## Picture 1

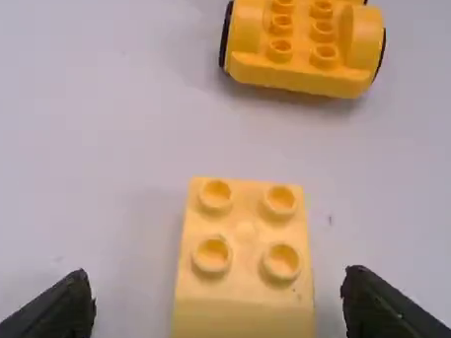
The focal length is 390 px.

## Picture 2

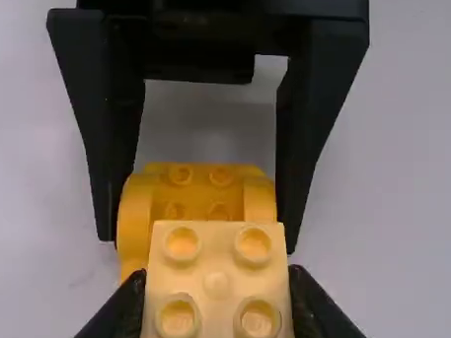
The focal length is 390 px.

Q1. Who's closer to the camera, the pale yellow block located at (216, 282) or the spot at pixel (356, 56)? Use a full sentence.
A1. Comparing the pale yellow block located at (216, 282) and the spot at pixel (356, 56), the smaller distance from the camera belongs to the pale yellow block located at (216, 282).

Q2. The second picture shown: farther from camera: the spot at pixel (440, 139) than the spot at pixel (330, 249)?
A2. yes

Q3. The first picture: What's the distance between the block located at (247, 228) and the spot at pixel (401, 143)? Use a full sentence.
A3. The segment joining the block located at (247, 228) and the spot at pixel (401, 143) has a length of 8.9 centimeters.

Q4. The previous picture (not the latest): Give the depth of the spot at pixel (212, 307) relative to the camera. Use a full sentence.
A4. The spot at pixel (212, 307) appears at a camera distance of 8.0 centimeters.

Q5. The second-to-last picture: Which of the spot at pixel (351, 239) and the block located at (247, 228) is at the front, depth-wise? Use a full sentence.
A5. In the comparison between the spot at pixel (351, 239) and the block located at (247, 228), the closer to the camera is the block located at (247, 228).

